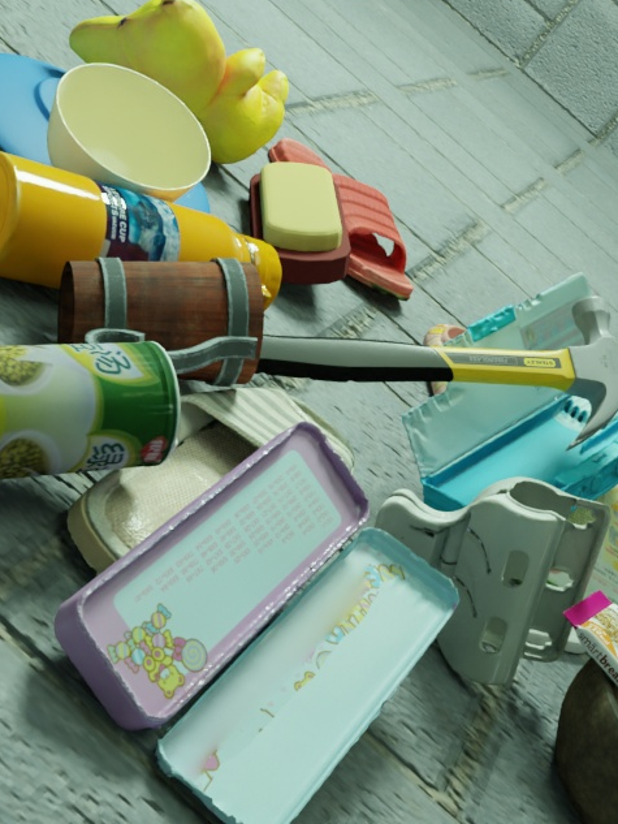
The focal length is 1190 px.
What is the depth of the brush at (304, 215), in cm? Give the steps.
Edge pixels: (298, 162), (298, 285)
Physical size across the line of sight ≈ 10.9 cm
Size in the image = 285 - 162 = 123 px
Distance = focal length × physical size / size in the image = 1190 × 10.9 / 123 = 105.5 cm
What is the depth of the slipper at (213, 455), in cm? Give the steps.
Edge pixels: (66, 527), (322, 418)
Physical size across the line of sight ≈ 16.8 cm
Size in the image = √((322 - 66)² + (527 - 418)²) = 278 px
Distance = focal length × physical size / size in the image = 1190 × 16.8 / 278 = 71.9 cm
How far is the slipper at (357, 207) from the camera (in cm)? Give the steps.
Edge pixels: (293, 139), (401, 300)
Physical size across the line of sight ≈ 19.4 cm
Size in the image = √((401 - 293)² + (300 - 139)²) = 194 px
Distance = focal length × physical size / size in the image = 1190 × 19.4 / 194 = 119.0 cm
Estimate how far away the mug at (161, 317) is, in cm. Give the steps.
Edge pixels: (58, 313), (263, 324)
Physical size across the line of sight ≈ 12.5 cm
Size in the image = √((263 - 58)² + (324 - 313)²) = 205 px
Distance = focal length × physical size / size in the image = 1190 × 12.5 / 205 = 72.6 cm
